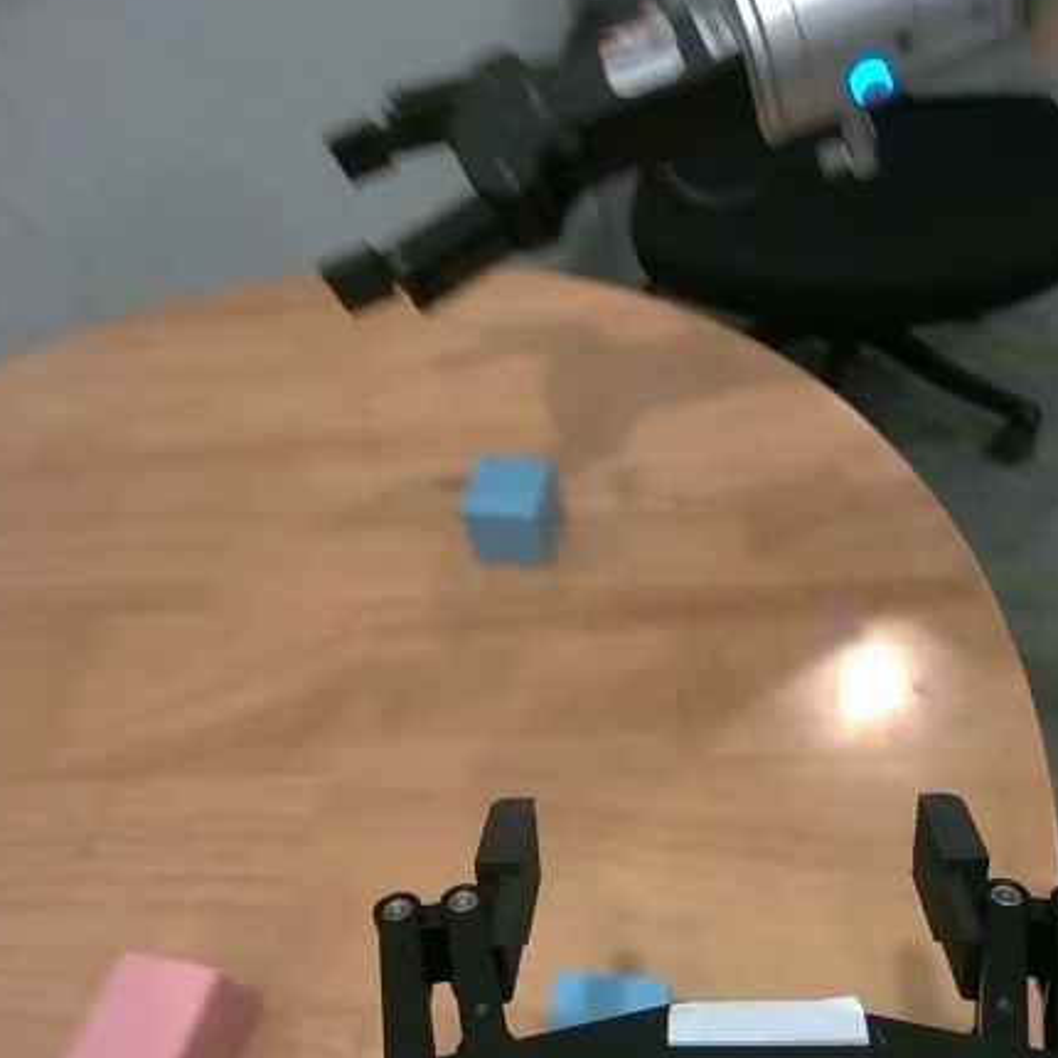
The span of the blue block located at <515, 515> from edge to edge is 39 mm.
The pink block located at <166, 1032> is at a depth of 249 mm.
